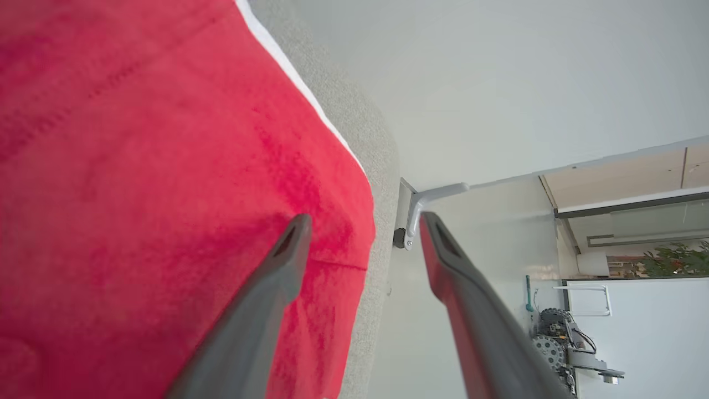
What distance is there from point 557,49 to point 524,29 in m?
0.07

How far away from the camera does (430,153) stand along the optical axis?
0.74 meters

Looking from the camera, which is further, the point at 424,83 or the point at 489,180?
the point at 489,180

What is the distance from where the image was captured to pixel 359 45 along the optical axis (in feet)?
1.73

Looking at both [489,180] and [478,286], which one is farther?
[489,180]

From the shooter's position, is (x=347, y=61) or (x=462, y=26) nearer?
(x=462, y=26)

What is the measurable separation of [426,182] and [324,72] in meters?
0.64

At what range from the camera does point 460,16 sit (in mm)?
443

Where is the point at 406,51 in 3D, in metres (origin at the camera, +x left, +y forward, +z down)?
(-0.101, 0.517, -0.279)

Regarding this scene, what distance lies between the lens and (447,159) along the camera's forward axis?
738 millimetres

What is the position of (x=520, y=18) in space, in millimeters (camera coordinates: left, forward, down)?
(-268, 422, -287)

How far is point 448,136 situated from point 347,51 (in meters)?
0.31

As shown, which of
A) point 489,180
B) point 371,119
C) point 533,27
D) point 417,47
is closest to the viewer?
point 371,119

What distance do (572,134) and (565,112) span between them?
0.229 ft

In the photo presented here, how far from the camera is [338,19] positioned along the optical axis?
495mm

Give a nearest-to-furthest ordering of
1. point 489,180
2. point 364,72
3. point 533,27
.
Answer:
point 533,27 < point 364,72 < point 489,180

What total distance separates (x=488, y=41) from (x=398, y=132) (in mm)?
277

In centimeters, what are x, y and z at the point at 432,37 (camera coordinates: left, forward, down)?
(-14.3, 48.3, -28.8)

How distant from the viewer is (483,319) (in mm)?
63

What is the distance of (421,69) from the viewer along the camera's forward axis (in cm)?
53.9

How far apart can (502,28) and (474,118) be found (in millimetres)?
195

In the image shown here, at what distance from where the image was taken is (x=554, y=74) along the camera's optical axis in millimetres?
480

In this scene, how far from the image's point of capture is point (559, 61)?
0.46 m
